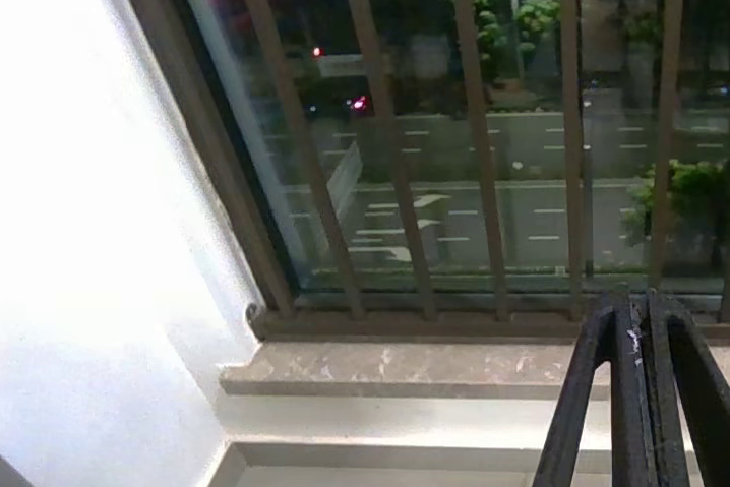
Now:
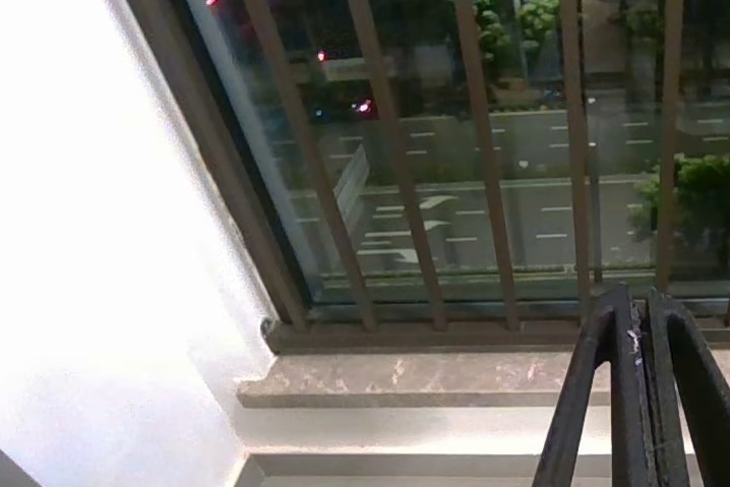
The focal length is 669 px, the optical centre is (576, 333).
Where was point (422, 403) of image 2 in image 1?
[409, 393]
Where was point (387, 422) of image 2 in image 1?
[373, 412]
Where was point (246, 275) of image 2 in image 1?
[233, 261]
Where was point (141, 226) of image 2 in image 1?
[125, 203]
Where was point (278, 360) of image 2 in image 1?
[262, 346]
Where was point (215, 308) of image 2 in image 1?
[199, 291]
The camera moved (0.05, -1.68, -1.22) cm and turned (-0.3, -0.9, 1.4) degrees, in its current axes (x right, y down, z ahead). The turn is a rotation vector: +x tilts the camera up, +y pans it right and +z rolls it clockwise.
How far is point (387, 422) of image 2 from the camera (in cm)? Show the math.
In image 1: (373, 412)
Lens distortion: small
With the camera's turn undone = (373, 412) rotated by (0.3, 0.9, -1.4) degrees = (386, 413)
Shift in y = 413 − 422 = -9 px, too small to triangulate
Depth ≈ 120.4 cm
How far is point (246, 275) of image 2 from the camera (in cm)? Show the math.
In image 1: (233, 261)
Lens distortion: small
With the camera's turn undone = (233, 261) rotated by (0.3, 0.9, -1.4) degrees = (244, 266)
Shift in y = 266 − 275 = -9 px, too small to triangulate
Depth ≈ 108.0 cm
